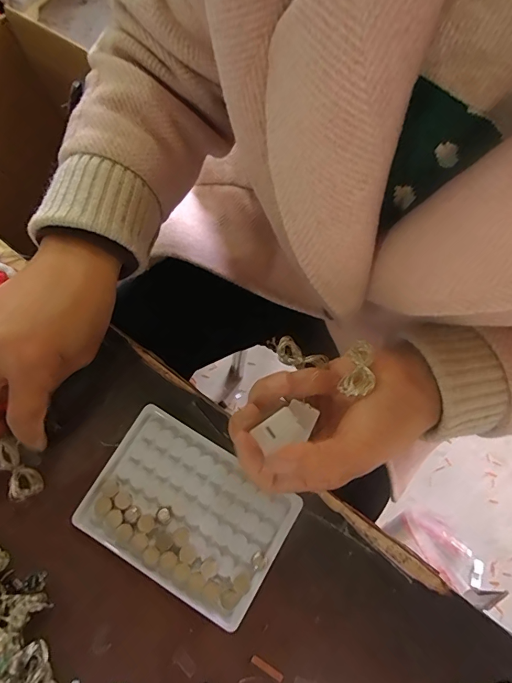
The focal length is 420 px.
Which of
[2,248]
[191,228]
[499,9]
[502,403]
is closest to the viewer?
[499,9]

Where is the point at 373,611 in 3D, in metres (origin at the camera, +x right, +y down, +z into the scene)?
(0.079, 0.180, 0.279)

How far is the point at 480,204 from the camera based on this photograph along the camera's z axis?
0.629ft

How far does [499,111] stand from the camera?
19.9 centimetres

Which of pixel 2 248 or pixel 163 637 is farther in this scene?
pixel 2 248

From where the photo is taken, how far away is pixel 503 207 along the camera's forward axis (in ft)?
0.610

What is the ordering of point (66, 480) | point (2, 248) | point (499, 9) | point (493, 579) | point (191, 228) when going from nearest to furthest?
point (499, 9) < point (66, 480) < point (2, 248) < point (191, 228) < point (493, 579)

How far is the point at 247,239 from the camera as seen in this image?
0.451 m

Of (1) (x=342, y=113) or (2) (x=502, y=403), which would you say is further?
(2) (x=502, y=403)

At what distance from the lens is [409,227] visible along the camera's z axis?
8.95 inches

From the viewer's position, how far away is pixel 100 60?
0.301m

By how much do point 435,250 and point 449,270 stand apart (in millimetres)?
13

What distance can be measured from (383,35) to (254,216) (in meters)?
0.287

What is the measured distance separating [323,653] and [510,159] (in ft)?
0.994

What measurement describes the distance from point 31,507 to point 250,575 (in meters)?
0.159

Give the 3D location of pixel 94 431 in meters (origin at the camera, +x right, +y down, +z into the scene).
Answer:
(-0.118, 0.065, 0.303)

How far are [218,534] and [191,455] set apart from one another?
5.6 cm

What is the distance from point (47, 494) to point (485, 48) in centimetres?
35.3

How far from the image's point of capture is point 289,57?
0.632 ft

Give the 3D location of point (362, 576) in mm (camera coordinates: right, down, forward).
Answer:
(72, 158, 281)

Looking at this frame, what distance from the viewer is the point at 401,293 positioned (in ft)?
0.814

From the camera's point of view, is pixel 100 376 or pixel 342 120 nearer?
pixel 342 120

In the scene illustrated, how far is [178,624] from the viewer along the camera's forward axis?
0.274m
